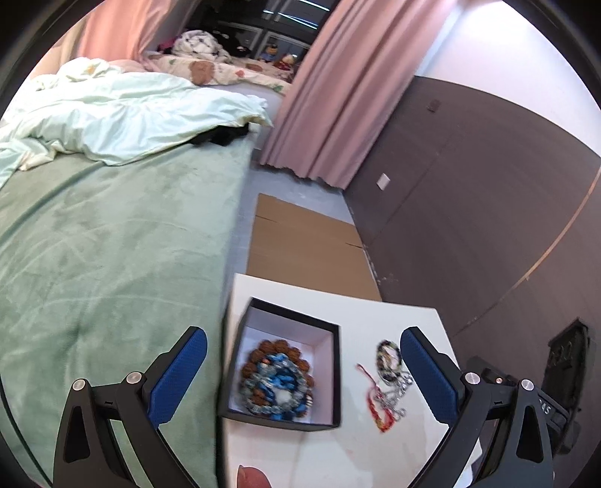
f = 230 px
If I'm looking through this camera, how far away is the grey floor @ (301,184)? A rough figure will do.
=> 1.67 meters
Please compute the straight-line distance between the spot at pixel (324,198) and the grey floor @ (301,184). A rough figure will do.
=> 0.21 meters
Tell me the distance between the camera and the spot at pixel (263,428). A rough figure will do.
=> 0.19 meters
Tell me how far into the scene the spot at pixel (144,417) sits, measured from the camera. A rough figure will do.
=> 0.04 meters
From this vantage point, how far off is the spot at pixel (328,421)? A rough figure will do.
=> 0.18 meters
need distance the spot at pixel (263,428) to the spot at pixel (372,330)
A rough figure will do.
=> 0.23 meters
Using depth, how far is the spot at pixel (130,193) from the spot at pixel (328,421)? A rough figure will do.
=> 0.45 meters
